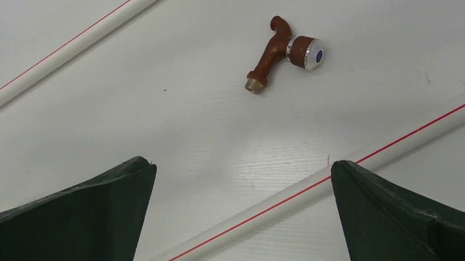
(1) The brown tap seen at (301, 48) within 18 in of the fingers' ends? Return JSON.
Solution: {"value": true}
